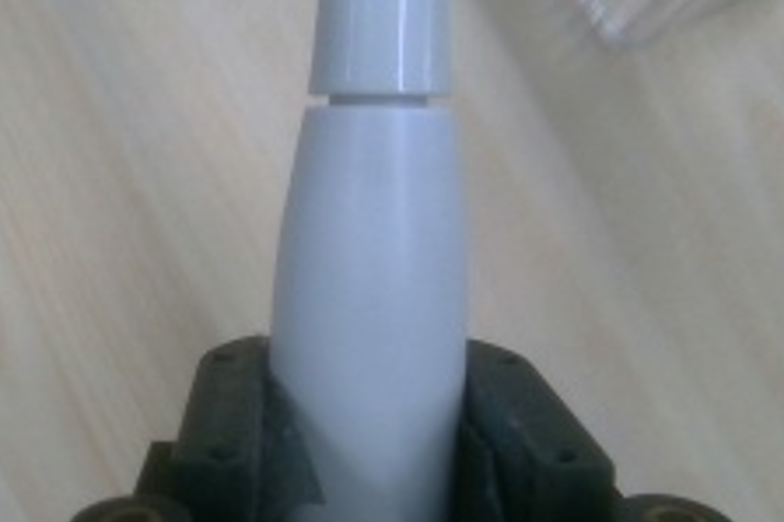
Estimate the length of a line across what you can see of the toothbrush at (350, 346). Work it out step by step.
Physical size ≈ 2.2 cm
Endpoints: (271, 346), (463, 347)
Size in the image = sqrt((463 - 271)^2 + (347 - 346)^2) = 192 px
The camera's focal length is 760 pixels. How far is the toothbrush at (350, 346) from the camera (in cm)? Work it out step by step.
Depth = focal length * physical size / size in the image = 760 * 2.2 / 192 = 8.7 cm
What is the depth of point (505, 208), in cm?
18.7
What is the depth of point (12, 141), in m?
0.181
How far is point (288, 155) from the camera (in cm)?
18.5
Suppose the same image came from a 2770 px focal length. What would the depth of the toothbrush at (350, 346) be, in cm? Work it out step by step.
Depth = focal length * physical size / size in the image = 2770 * 2.2 / 192 = 31.7 cm
